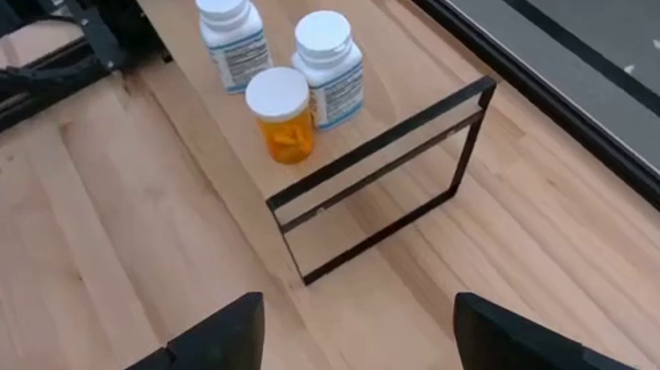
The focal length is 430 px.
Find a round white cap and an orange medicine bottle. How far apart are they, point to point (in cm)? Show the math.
Round white cap: at (322, 32), depth ≈ 30.2 cm
Orange medicine bottle: at (278, 88), depth ≈ 30.7 cm
Difference across the image ≈ 4.9 cm
Depth difference = 30.7 - 30.2 = 0.5 cm
Straight-line distance = √(difference across the image² + depth difference²) = √(4.9² + 0.5²) = 4.9 cm
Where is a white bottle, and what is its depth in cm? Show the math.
Pixel: (230, 20)
Edges: (207, 46), (263, 32)
Apparent size = √((263 - 207)² + (46 - 32)²) = 58 px
True size ≈ 4.7 cm
Distance from the camera = focal length · true size / apparent size = 430 · 4.7 / 58 = 34.8 cm
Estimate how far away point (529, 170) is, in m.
0.503
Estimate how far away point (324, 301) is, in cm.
46.2
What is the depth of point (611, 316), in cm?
42.9
